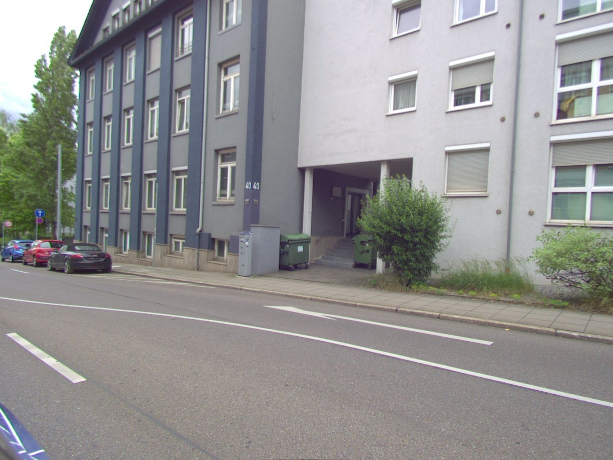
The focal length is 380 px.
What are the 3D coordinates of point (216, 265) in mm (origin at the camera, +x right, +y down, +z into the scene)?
(-3831, 1450, 16359)

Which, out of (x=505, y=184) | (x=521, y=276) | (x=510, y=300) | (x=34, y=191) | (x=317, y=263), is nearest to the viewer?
(x=510, y=300)

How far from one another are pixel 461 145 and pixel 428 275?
4.40 meters

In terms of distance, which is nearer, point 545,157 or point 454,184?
point 545,157

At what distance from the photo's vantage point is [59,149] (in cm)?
2972

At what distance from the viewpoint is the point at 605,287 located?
7.82m

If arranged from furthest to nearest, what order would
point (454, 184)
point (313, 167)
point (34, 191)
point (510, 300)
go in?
point (34, 191), point (313, 167), point (454, 184), point (510, 300)

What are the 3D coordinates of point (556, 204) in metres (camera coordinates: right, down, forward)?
(7.03, -0.71, 10.70)

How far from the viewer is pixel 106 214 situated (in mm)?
24697

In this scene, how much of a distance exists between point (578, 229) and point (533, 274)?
2.30 m

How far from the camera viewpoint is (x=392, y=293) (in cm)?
1046

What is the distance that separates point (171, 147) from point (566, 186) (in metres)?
16.8

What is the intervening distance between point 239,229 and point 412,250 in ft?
25.0

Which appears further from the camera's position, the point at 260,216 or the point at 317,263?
the point at 317,263

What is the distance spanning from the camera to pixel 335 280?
1293 cm

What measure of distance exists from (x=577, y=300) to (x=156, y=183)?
18466 mm

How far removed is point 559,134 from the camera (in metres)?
10.5

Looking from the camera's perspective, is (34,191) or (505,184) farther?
(34,191)

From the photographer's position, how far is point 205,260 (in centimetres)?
1690

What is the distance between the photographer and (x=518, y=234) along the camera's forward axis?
11115mm

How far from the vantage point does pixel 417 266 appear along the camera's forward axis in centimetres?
1048

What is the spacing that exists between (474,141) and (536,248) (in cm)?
361

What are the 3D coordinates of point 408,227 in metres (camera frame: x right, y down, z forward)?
(2.71, -0.08, 10.13)
